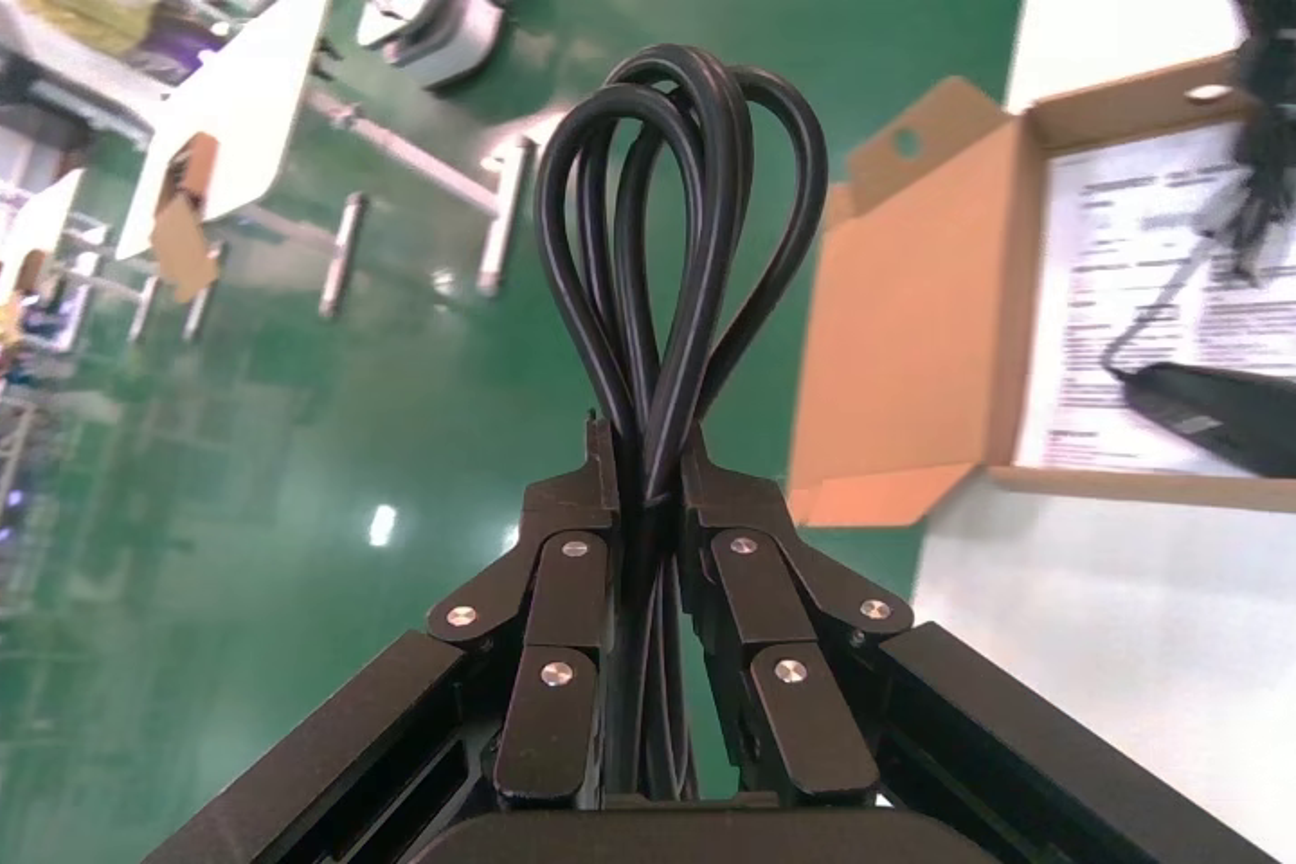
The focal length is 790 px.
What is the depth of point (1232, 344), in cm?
43.1
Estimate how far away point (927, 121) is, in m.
0.547
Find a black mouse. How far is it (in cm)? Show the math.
Location: (1251, 418)
Edge pixels: (1227, 461), (1242, 374)
Span in the image = sqrt((1242 - 1227)**2 + (461 - 374)**2) = 88 px
Actual span ~ 4.7 cm
Distance = focal length * actual span / span in the image = 790 * 4.7 / 88 = 42.2 cm
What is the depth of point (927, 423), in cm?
53.2
